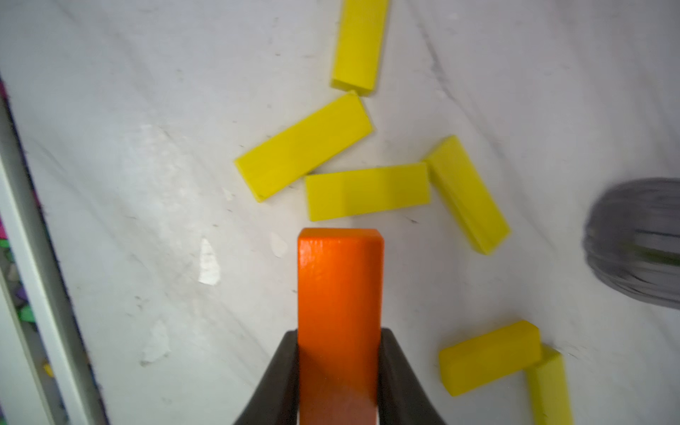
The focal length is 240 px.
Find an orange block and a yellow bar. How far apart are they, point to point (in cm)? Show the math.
Orange block: at (338, 254), depth ≈ 7.8 cm
Yellow bar: at (345, 193), depth ≈ 16.4 cm
Gap in the image plane ≈ 2.4 cm
Depth gap = 16.4 - 7.8 = 8.6 cm
Distance = √(gap in the image plane² + depth gap²) = √(2.4² + 8.6²) = 8.9 cm
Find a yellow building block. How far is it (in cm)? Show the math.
Location: (352, 55)
Edge pixels: (337, 42), (381, 48)
Size in the image = √((381 - 337)² + (48 - 42)²) = 44 px
Actual size ≈ 3.0 cm
Depth = focal length · actual size / size in the image = 240 · 3.0 / 44 = 16.4 cm
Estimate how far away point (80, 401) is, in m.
0.148
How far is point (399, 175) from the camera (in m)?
0.171
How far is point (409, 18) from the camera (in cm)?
18.0
